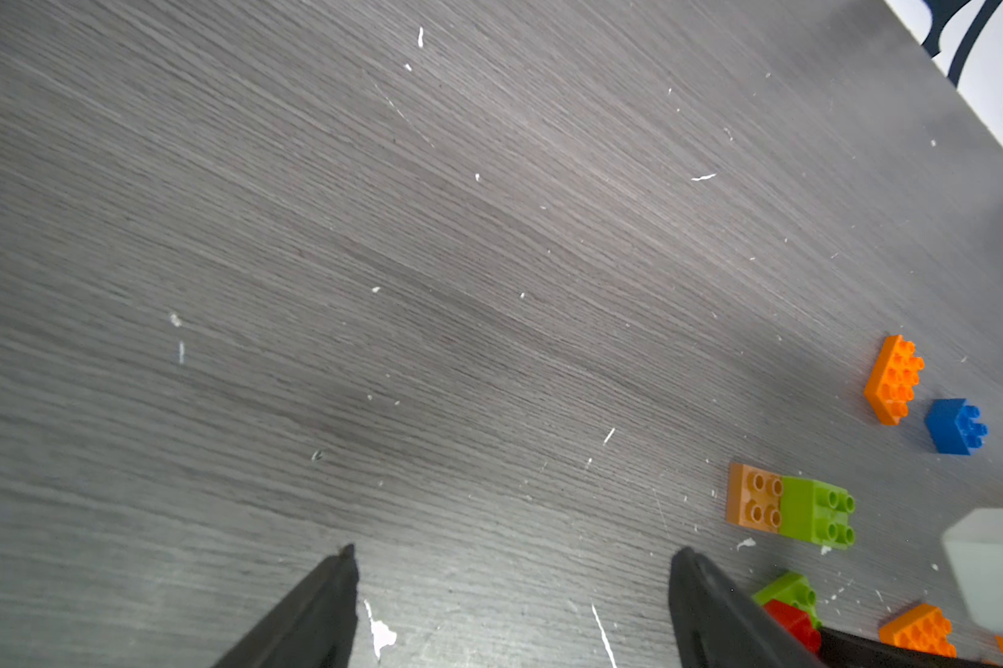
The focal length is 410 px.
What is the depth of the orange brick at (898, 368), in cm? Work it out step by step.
Real size ≈ 6.7 cm
Edge pixels: (879, 418), (910, 341)
Size in the image = √((910 − 879)² + (418 − 341)²) = 83 px
Distance from the camera = focal length × real size ÷ size in the image = 410 × 6.7 ÷ 83 = 33.1 cm
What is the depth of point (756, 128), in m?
0.299
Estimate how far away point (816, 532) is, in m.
0.222
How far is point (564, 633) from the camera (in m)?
0.185
